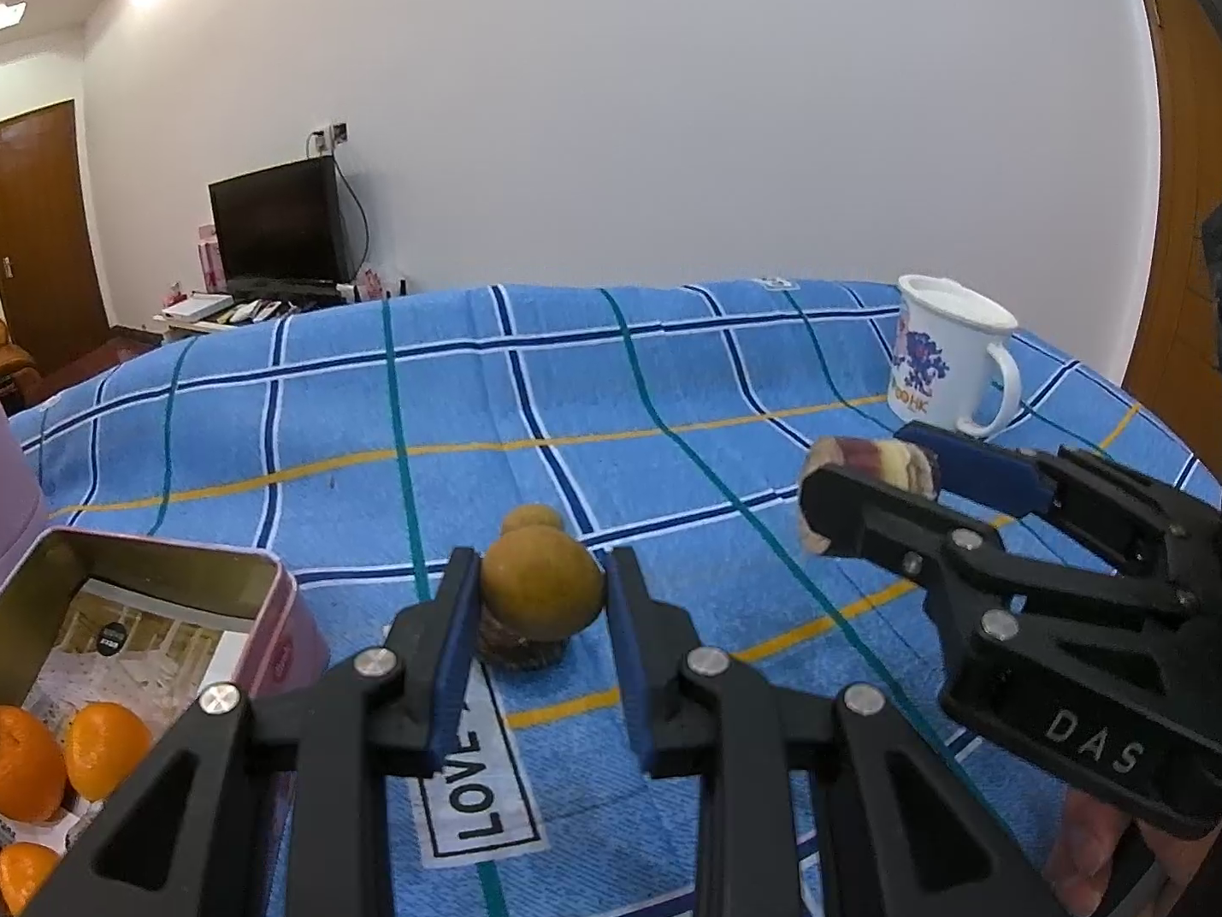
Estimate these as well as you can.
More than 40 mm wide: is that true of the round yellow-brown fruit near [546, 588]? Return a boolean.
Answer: false
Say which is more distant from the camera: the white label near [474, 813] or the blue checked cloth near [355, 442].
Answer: It's the blue checked cloth.
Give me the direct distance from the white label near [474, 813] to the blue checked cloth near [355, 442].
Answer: roughly 207 mm
